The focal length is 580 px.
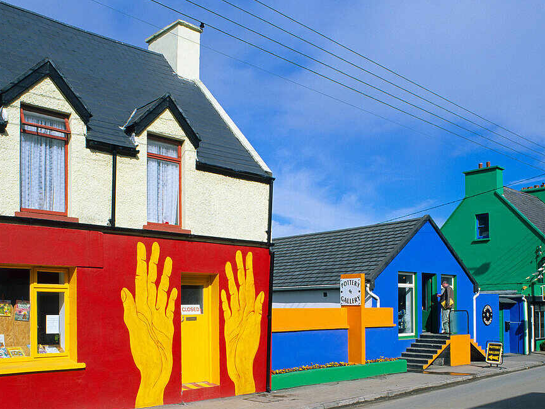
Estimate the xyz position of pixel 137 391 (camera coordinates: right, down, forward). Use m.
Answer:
(-2.66, 3.66, 11.68)

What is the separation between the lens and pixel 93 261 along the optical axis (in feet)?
36.9

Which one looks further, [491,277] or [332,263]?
[491,277]

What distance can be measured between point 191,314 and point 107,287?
248 centimetres

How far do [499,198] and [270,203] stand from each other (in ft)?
72.8

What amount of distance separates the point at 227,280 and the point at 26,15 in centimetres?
760

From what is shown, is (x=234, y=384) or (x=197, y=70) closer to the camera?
(x=234, y=384)

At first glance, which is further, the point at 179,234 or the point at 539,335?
the point at 539,335

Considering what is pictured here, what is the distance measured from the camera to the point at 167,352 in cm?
1224

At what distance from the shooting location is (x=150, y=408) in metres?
11.7

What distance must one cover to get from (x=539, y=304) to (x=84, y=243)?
81.7 ft

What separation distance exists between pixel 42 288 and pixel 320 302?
1134cm

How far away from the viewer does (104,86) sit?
13.2 meters

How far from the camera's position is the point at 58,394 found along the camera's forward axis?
10.5 m

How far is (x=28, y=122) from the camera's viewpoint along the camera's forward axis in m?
10.9

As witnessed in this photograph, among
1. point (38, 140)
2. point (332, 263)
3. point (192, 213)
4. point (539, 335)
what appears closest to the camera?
point (38, 140)

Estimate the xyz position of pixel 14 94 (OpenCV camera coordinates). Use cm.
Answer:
(-456, -195, 1053)

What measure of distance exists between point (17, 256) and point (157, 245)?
2796mm

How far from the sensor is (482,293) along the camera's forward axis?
23.3 m

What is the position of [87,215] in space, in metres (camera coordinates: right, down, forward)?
(-3.51, 0.20, 11.28)

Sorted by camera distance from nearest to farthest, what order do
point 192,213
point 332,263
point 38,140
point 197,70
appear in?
point 38,140, point 192,213, point 197,70, point 332,263

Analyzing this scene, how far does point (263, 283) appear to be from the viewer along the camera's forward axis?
46.6 feet

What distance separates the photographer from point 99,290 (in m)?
11.3
